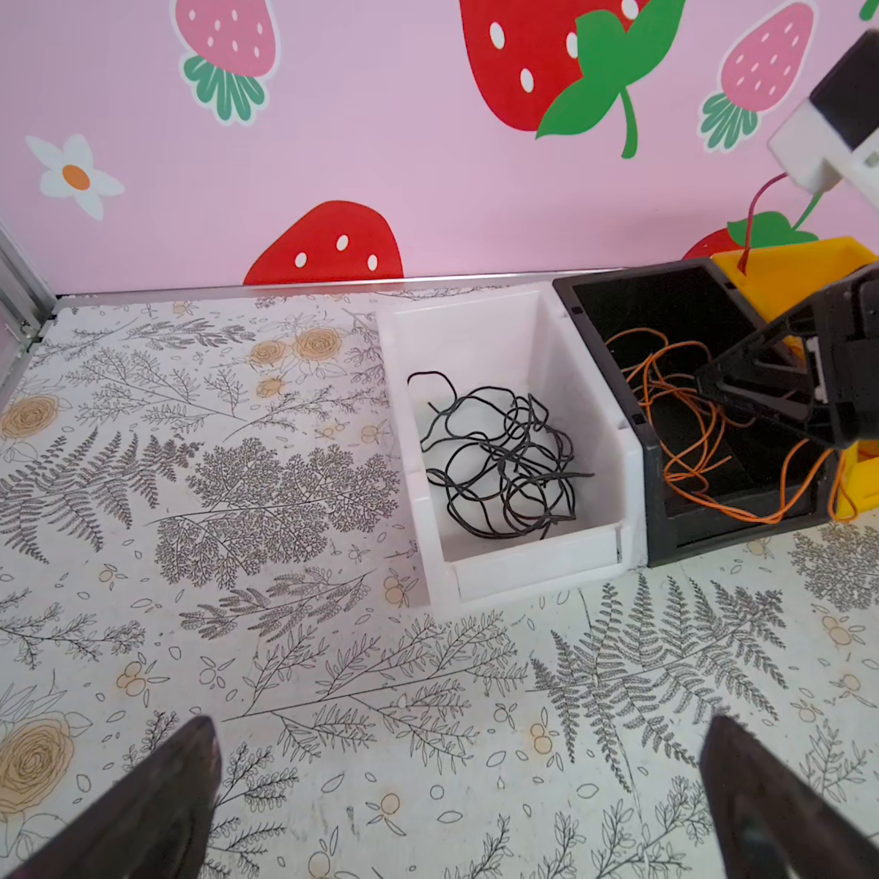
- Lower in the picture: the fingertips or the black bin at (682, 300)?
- The fingertips
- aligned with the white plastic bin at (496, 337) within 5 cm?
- Yes
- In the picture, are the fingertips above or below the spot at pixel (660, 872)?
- Above
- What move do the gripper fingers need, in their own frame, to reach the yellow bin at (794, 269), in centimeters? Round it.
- 25 cm to the right; 4 cm up; 33 cm forward
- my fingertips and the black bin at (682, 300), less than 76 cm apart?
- Yes
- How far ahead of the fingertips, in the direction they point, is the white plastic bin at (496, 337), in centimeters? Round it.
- 28 cm
